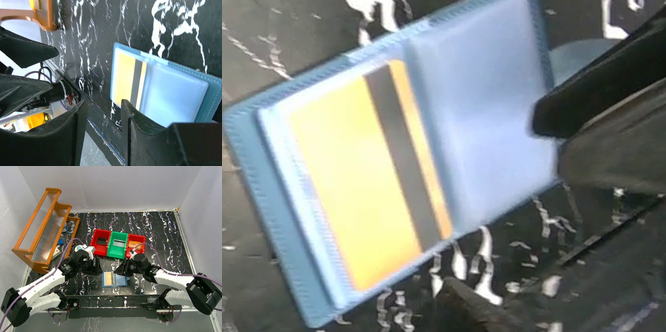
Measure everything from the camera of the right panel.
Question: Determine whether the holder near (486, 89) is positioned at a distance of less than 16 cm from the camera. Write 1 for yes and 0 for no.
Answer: 0

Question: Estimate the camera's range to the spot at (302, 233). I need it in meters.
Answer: About 0.228 m.

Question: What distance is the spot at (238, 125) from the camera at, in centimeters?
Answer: Maybe 20.9 cm.

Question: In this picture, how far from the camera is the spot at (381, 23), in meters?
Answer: Approximately 0.244 m.

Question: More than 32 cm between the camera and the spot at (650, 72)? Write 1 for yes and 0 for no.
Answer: 0

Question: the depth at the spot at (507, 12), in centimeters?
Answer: Around 27.4 cm.

